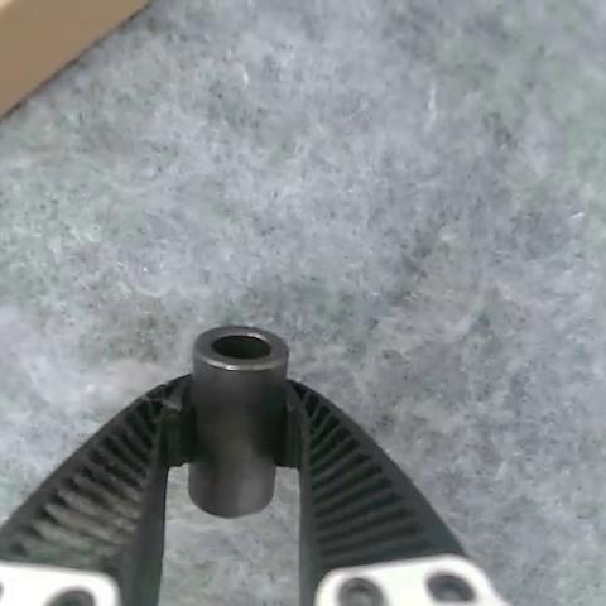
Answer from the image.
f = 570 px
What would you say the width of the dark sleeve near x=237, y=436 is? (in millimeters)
Approximately 17 mm
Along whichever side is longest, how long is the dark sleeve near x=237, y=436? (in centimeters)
Approximately 4.1 cm
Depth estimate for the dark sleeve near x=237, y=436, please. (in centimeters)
Approximately 11.4 cm
